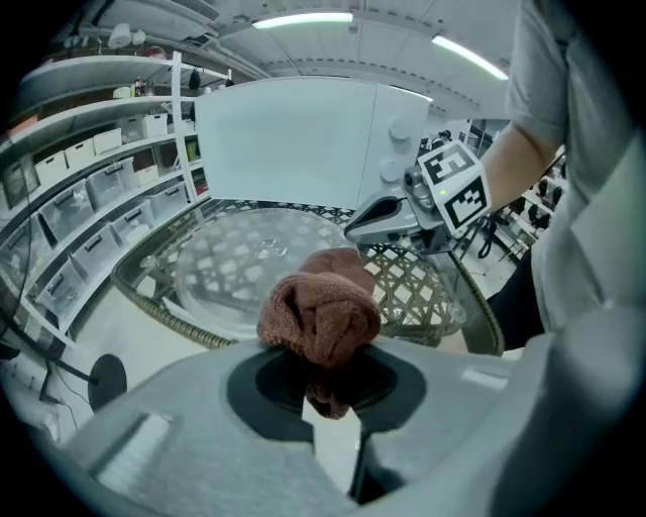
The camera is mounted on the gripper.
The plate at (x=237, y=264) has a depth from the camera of 20.5 centimeters.
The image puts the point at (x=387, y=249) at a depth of 26.5 centimeters.
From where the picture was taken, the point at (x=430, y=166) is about 14.8 centimeters away.
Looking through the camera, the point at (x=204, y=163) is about 26.7 centimeters away.
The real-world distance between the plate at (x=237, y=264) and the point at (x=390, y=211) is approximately 24.3 centimeters.
